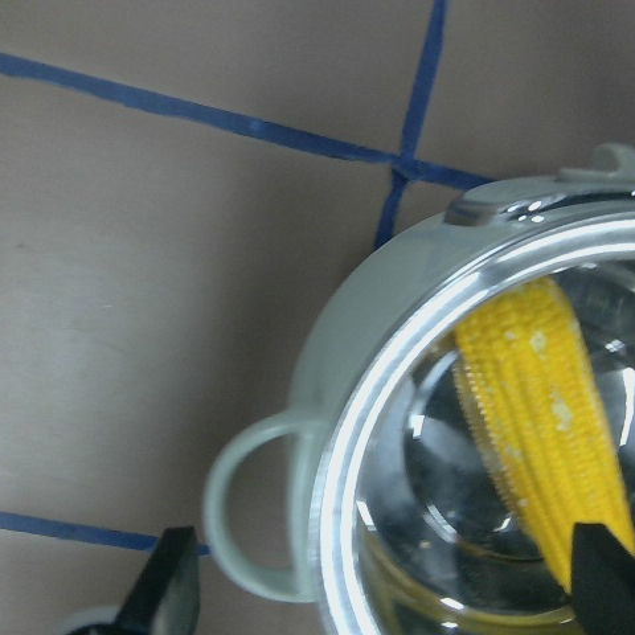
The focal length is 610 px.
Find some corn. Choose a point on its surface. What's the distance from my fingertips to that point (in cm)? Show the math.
Where the fingertips would meet: pixel (379, 539), depth ≈ 16.0 cm
Corn: pixel (523, 377), depth ≈ 27.6 cm
Forward = object depth − fingertip depth = 27.6 − 16.0 = 11.6 cm
Right of the fingertips ≈ 7.4 cm
Down from the fingertips ≈ -3.1 cm
Total distance = √(forward² + right² + down²) = √(11.6² + 7.4² + (-3.1)²) = 14.1 cm
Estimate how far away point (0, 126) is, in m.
0.323
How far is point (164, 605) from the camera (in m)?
0.118
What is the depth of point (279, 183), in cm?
33.8
